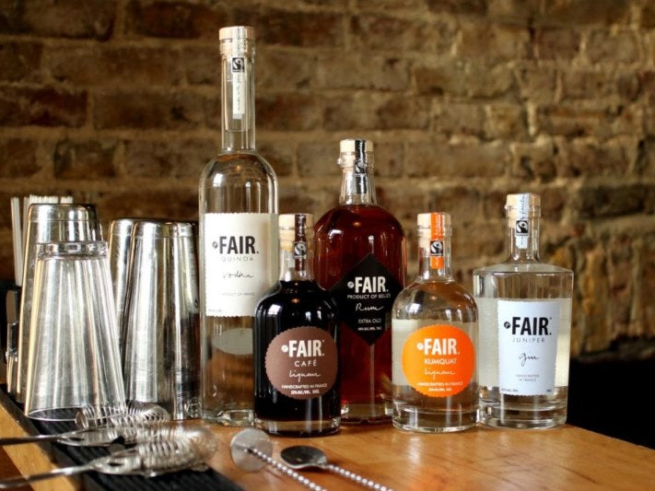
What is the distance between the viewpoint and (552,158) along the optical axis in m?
2.17

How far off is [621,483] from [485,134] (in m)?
1.42

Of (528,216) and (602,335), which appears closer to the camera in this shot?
(528,216)

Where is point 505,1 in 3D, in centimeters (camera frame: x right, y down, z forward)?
(39, -54, 212)

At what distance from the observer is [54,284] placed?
943 mm

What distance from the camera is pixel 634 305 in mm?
2257

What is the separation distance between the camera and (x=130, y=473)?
761mm

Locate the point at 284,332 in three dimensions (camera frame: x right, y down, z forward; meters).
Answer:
(-0.04, 0.08, 0.89)

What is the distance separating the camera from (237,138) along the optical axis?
1.00 m

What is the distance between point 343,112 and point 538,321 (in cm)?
110

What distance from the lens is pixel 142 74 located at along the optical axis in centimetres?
178

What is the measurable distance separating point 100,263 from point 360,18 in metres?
1.17

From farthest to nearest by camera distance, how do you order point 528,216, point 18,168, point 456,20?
point 456,20 → point 18,168 → point 528,216

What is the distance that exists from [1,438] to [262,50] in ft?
3.96

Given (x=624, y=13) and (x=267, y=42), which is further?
(x=624, y=13)

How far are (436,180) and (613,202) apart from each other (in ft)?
1.51

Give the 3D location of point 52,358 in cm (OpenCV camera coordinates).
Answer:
(-27, 11, 94)

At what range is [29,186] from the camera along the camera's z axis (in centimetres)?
170

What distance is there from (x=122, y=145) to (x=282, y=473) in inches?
43.2

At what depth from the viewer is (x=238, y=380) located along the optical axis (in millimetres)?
974

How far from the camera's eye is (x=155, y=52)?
5.88ft

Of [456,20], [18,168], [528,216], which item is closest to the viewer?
[528,216]
